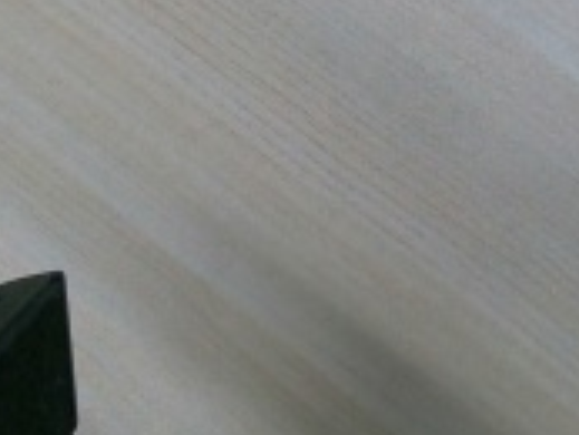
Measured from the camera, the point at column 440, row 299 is 14.9 cm away.
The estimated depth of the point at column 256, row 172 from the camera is 15.4 cm.
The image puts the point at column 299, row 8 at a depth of 15.7 cm.
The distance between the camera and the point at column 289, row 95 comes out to 15.5 cm.
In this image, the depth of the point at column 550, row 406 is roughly 14.6 cm.
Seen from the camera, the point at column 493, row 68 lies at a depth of 15.4 cm.
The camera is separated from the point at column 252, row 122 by 15.5 cm.
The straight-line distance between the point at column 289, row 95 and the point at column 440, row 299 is 5.3 cm.
